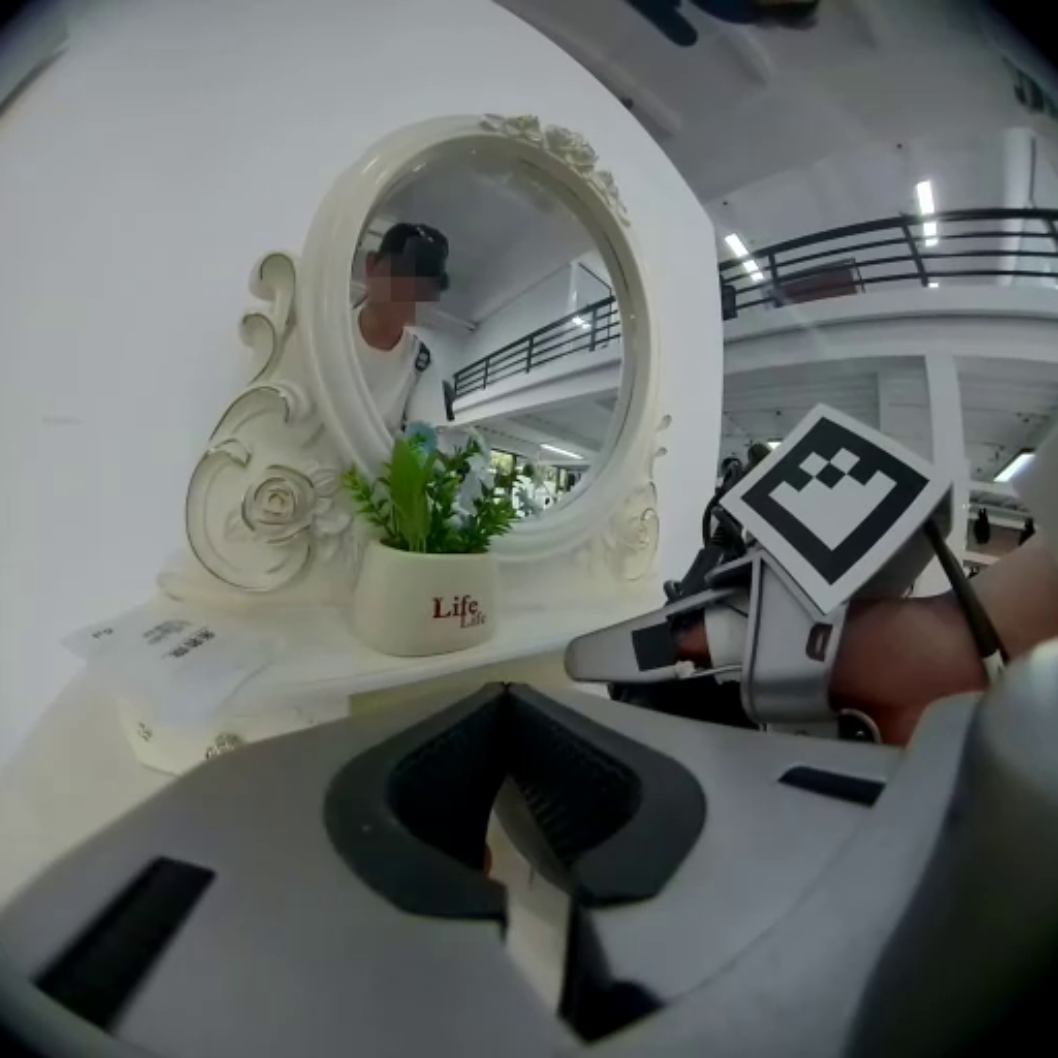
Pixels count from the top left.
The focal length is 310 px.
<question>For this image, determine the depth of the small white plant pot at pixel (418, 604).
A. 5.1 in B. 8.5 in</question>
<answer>B</answer>
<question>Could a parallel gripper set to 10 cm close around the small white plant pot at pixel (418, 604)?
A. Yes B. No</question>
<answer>A</answer>
